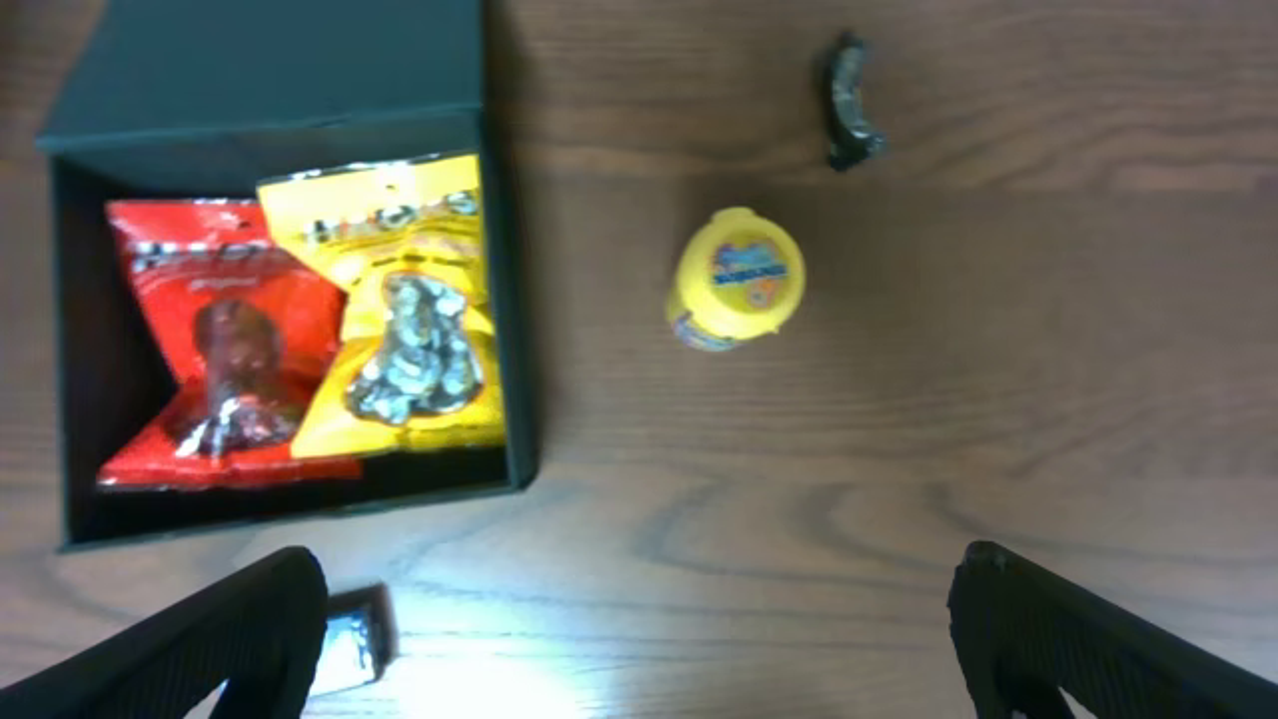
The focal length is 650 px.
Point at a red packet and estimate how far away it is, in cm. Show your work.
Position in the image: (242, 310)
Edges: (228, 202), (228, 486)
Size in the image = 486 - 202 = 284 px
Actual size ≈ 14.7 cm
Depth = focal length × actual size / size in the image = 650 × 14.7 / 284 = 33.6 cm
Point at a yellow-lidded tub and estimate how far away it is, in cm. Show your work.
Position in the image: (739, 278)
Edges: (683, 257), (787, 316)
Size in the image = √((787 - 683)² + (316 - 257)²) = 120 px
Actual size ≈ 5.4 cm
Depth = focal length × actual size / size in the image = 650 × 5.4 / 120 = 29.3 cm
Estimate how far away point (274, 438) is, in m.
0.31
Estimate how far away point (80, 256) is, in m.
0.30
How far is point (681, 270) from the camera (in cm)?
30.1
